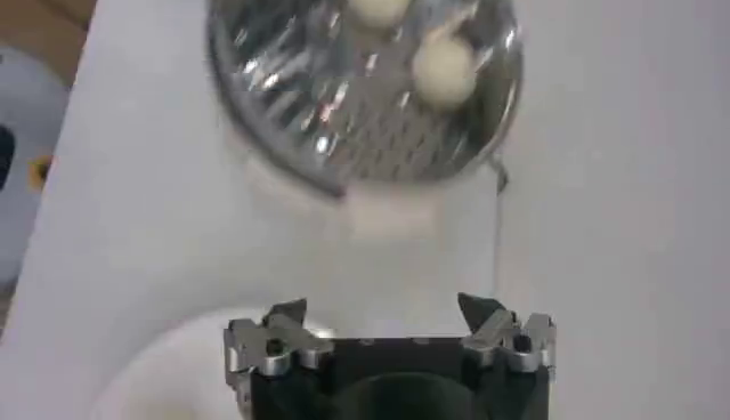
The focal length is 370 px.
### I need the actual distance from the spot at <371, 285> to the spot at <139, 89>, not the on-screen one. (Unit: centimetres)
around 37.5 centimetres

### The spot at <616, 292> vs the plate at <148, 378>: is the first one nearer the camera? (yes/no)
no

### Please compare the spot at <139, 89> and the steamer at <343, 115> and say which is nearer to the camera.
the steamer at <343, 115>

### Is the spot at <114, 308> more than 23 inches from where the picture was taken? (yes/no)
no

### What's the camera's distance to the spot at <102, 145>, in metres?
around 0.414 metres

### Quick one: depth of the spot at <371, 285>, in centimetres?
around 50.6 centimetres

